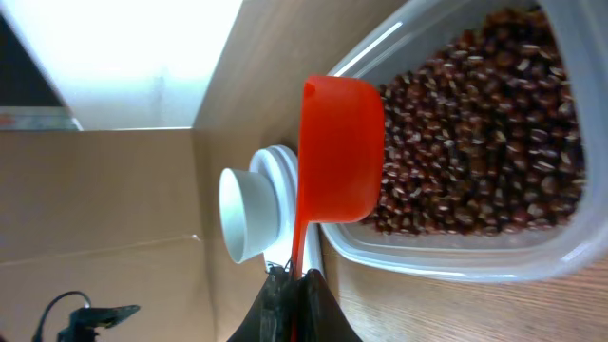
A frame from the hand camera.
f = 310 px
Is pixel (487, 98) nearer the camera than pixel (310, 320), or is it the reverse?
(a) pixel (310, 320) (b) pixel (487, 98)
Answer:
a
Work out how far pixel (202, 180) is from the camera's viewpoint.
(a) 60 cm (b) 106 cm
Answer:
b
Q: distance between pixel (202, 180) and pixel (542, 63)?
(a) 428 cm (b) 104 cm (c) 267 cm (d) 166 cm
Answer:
b
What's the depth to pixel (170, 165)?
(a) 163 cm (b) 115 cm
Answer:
b
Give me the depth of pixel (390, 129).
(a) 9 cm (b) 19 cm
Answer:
b
